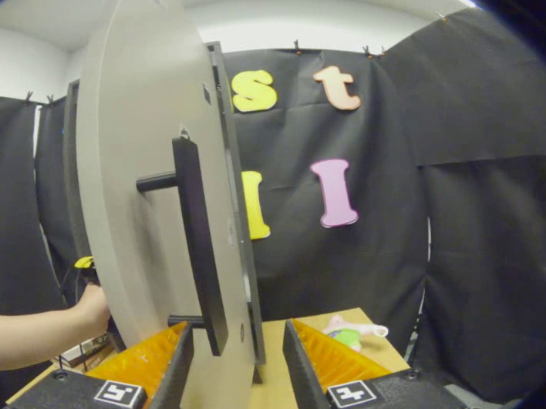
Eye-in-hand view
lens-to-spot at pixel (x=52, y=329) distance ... 0.189 m.
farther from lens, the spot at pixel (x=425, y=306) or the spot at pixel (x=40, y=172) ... The spot at pixel (x=425, y=306).
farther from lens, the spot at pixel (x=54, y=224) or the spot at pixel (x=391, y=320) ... The spot at pixel (x=391, y=320).
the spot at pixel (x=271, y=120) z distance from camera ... 1.006 m.
